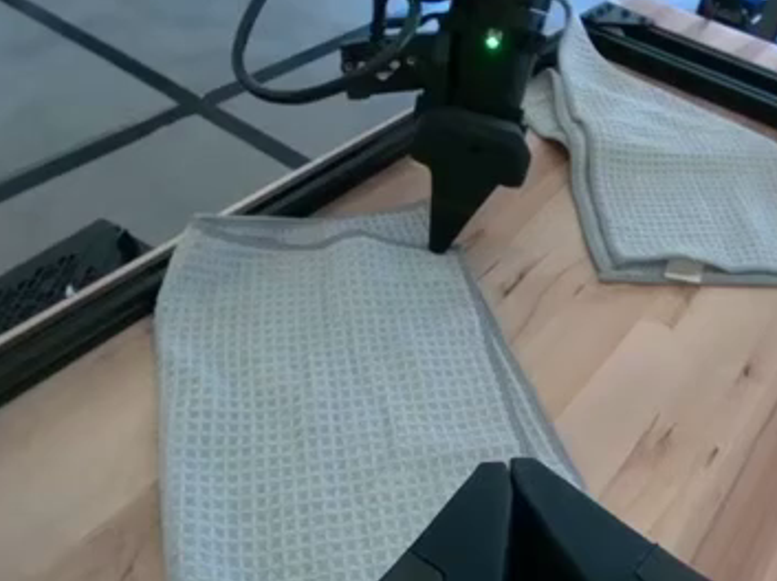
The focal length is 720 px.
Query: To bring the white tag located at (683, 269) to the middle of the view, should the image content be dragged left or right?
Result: left
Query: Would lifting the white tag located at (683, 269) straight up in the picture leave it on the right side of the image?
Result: yes
